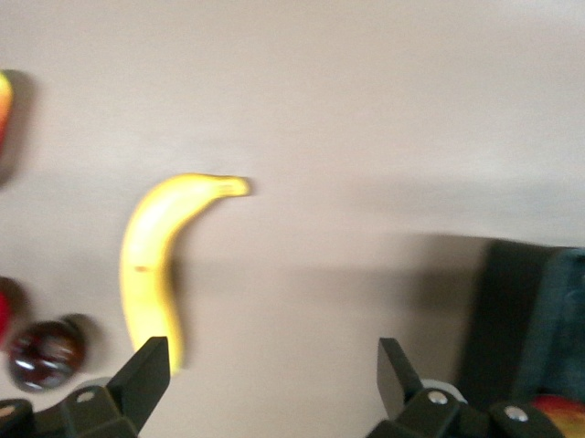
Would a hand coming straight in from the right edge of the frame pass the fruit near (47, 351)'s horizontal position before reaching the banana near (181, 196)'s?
no
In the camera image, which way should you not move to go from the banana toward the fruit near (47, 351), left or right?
right
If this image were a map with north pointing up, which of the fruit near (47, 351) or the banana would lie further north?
the banana
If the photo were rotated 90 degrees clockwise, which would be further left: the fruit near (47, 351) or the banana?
the fruit
